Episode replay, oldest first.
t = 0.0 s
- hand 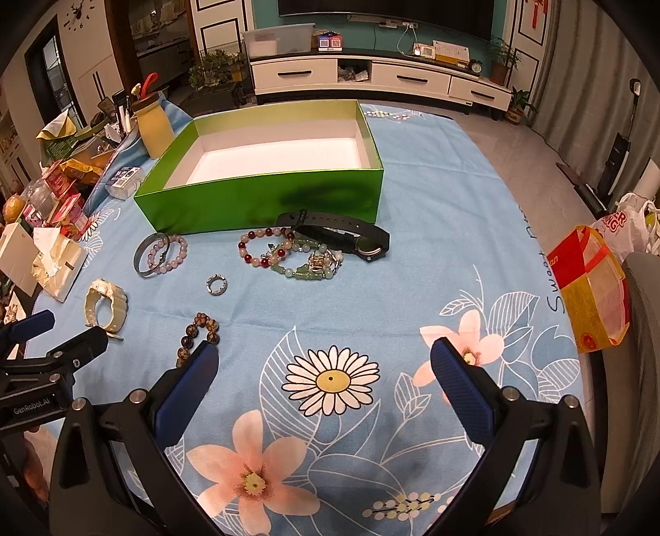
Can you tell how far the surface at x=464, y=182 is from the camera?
Approx. 0.325 meters.
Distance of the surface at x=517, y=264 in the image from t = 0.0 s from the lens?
Approx. 0.242 meters.
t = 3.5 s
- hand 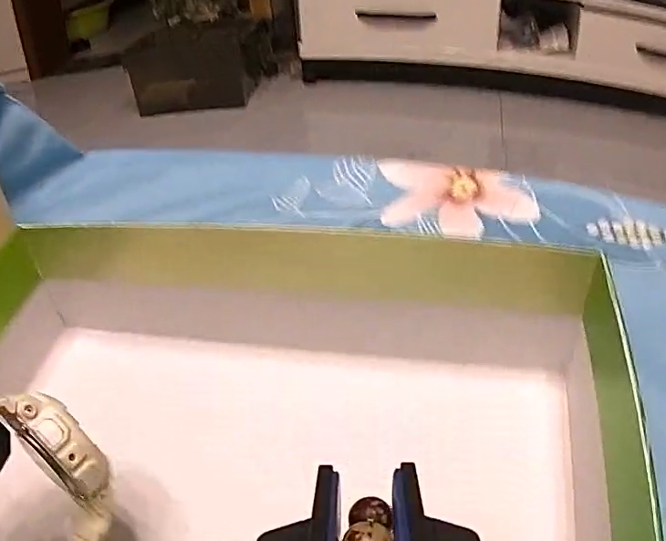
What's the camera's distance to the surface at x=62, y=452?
Approx. 0.157 meters.
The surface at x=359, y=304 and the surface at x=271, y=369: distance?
Approx. 0.056 meters.
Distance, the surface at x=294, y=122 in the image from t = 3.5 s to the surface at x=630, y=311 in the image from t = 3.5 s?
Approx. 1.371 meters.
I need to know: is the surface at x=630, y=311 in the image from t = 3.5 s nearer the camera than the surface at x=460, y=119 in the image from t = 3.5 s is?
Yes.
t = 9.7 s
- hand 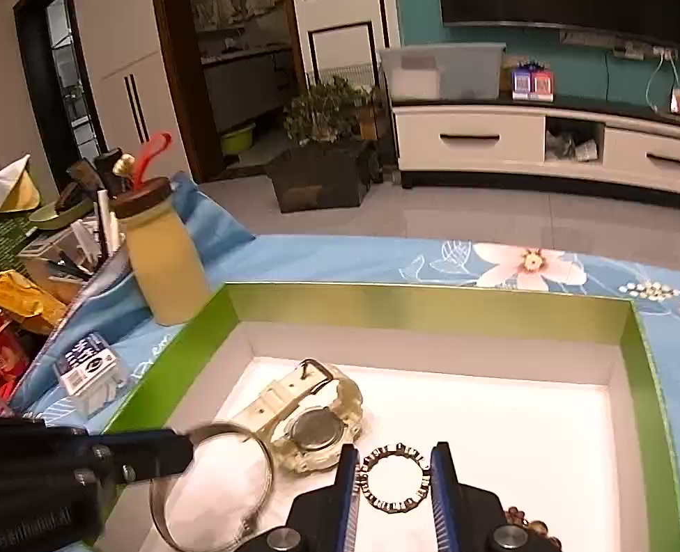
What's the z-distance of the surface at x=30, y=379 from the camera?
Approx. 0.343 meters.
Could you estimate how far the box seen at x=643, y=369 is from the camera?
Approx. 0.171 meters.
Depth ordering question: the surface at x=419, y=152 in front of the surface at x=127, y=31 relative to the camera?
Yes.
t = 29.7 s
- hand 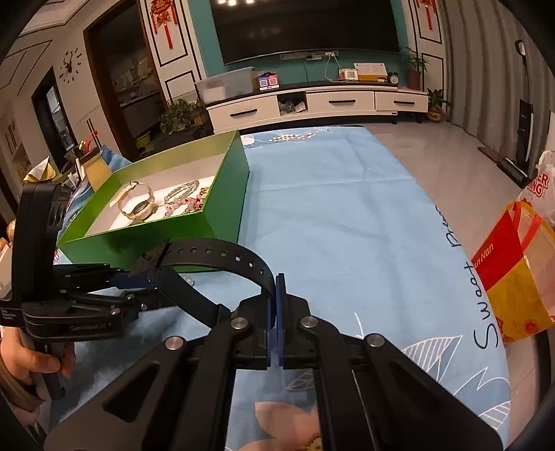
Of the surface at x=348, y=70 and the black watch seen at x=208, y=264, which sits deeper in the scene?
The surface at x=348, y=70.
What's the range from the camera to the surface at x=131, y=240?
Approx. 0.174 meters.
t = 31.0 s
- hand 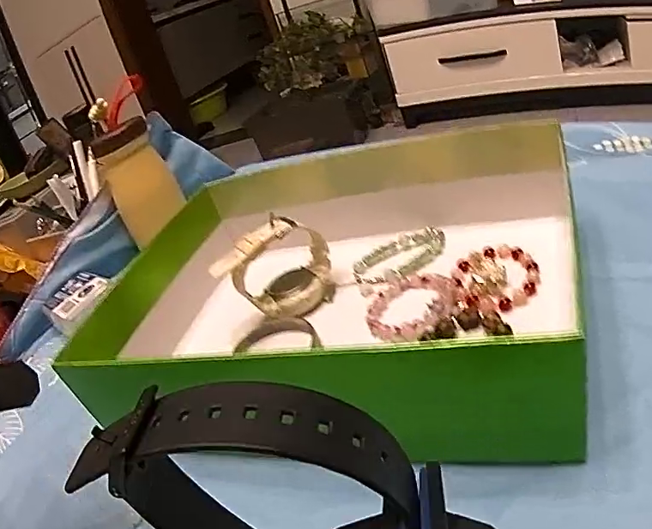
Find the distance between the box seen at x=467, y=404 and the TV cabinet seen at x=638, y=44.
Approx. 1.744 meters.
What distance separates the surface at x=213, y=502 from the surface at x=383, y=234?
Approx. 0.298 meters.
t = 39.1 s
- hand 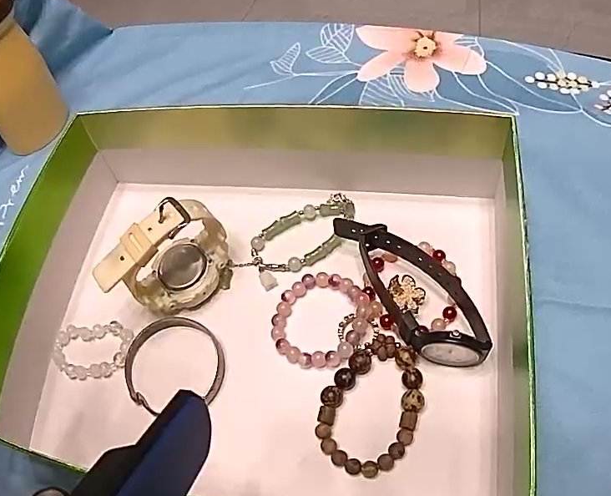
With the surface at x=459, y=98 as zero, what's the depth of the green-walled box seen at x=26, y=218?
Approx. -0.094 meters.
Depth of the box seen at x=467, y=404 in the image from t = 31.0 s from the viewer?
Approx. 0.185 meters.
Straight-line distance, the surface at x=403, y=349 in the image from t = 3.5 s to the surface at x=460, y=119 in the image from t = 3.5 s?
Approx. 1.378 meters.
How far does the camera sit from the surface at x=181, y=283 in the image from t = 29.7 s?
Approx. 0.112 meters.
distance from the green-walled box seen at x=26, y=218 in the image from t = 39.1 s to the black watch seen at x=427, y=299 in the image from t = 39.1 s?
Approx. 0.240 meters.
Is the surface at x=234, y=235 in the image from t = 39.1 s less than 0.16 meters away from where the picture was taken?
No.
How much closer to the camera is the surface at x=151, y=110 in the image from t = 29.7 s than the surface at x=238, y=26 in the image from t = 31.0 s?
0.815 meters.
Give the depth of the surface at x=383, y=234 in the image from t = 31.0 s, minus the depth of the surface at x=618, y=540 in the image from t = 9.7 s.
0.245 meters.
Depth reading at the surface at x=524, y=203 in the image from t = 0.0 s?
Approx. 0.982 meters.
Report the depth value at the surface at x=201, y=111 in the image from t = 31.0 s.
Approx. 3.216 meters.
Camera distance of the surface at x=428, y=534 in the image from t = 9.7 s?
Approx. 0.185 meters.
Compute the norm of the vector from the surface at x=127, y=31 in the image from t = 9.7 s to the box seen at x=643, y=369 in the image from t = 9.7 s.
Approx. 3.028 meters.
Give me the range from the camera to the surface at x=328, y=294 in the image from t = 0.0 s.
Approx. 0.230 meters.
